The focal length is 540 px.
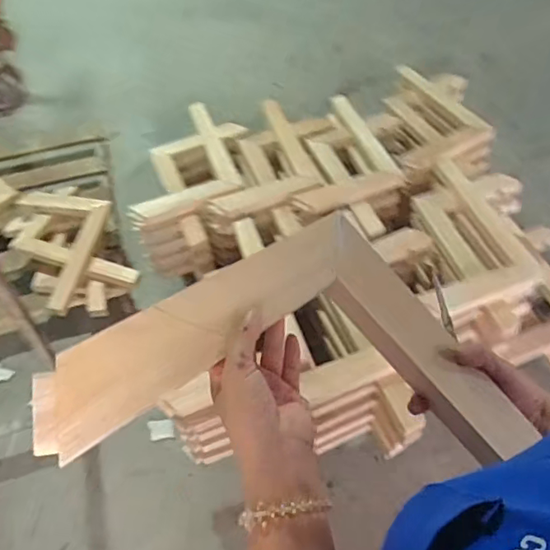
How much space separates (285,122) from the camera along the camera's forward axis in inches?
60.45

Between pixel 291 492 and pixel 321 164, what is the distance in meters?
1.19

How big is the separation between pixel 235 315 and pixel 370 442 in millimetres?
1090

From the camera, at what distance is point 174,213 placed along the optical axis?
4.567ft

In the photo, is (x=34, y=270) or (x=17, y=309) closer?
(x=17, y=309)

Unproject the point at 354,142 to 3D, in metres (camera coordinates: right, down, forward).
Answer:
(0.224, -0.375, 1.517)

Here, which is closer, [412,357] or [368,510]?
[412,357]

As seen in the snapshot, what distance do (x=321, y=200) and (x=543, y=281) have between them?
56.7 centimetres

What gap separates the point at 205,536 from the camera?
4.056ft

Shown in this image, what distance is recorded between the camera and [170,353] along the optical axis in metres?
0.39

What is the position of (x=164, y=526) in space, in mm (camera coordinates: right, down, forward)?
(-252, 572, 1227)

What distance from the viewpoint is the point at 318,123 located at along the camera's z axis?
63.69 inches

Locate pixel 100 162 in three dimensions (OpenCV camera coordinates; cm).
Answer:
(-63.6, -40.9, 196.1)

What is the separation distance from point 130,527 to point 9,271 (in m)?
0.85

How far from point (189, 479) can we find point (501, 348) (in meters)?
0.78

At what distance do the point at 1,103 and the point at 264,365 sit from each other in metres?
2.29

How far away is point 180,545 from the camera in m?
1.22

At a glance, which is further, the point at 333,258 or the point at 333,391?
the point at 333,391

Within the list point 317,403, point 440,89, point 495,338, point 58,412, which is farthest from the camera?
point 440,89

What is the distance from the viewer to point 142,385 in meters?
0.38

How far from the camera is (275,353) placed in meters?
0.44

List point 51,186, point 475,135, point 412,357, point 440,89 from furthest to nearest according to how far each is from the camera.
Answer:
1. point 51,186
2. point 440,89
3. point 475,135
4. point 412,357

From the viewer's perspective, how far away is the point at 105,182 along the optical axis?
6.510ft
